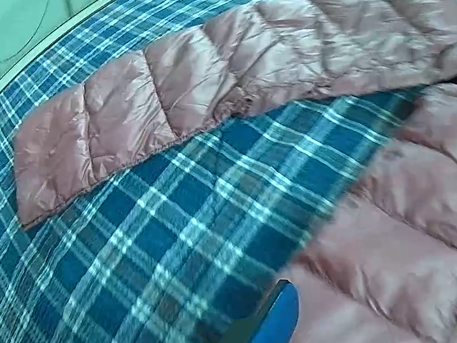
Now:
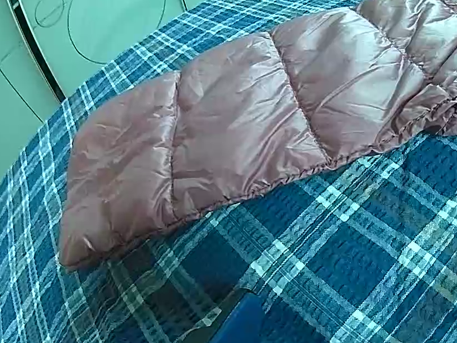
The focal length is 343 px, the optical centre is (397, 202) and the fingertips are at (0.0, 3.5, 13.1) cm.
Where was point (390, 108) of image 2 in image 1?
[211, 104]
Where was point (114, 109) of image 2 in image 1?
[43, 117]
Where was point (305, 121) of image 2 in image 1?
[164, 117]
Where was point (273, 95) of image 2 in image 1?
[146, 101]
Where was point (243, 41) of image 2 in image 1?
[125, 59]
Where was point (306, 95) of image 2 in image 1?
[165, 100]
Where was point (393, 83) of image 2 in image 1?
[216, 88]
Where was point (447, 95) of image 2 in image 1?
[243, 94]
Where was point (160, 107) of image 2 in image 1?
[76, 113]
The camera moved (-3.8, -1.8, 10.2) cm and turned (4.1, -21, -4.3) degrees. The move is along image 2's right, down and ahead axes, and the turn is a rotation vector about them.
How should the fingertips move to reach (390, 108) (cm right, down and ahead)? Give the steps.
Match in image 1: (211, 104)
Lens distortion: too large to triangulate
Estimated depth ≈ 14.2 cm
Right of the camera = (x - centre x) · depth / focal length = (390 - 397) · 14.2 / 343 = -0.3 cm
Down from the camera = (y - centre y) · depth / focal length = (108 - 202) · 14.2 / 343 = -3.9 cm
From the fingertips = (right, down, depth) - fingertips = (-0.3, -3.9, 14.2) - (0.0, 3.5, 13.1) = (-0.3, -7.4, 1.1) cm
Is that point where the fingertips would close? no
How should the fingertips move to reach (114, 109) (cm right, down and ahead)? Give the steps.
Match in image 1: (43, 117)
Lens distortion: too large to triangulate
Estimated depth ≈ 14.2 cm
Right of the camera ≈ -16.3 cm
Down from the camera ≈ -5.3 cm
From the fingertips = (right, down, depth) - fingertips = (-16.3, -5.3, 14.2) - (0.0, 3.5, 13.1) = (-16.3, -8.8, 1.1) cm
Is that point where the fingertips would close? no
